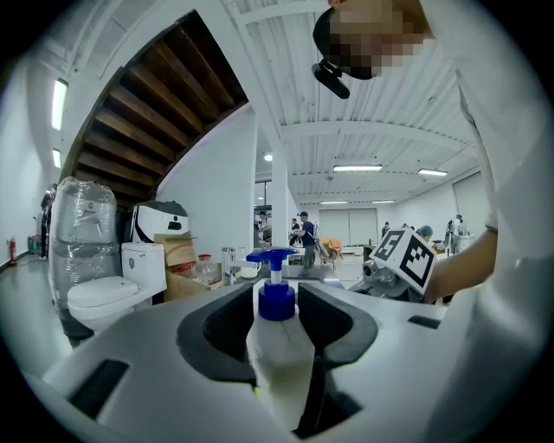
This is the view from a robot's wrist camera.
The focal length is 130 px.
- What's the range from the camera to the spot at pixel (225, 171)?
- 138.2 centimetres
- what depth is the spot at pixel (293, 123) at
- 186.4 centimetres
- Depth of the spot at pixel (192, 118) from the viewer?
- 116.5 centimetres
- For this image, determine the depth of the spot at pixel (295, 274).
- 72.1 centimetres
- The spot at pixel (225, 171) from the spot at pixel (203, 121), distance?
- 82.7 centimetres
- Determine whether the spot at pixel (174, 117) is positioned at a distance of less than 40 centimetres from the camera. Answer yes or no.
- No
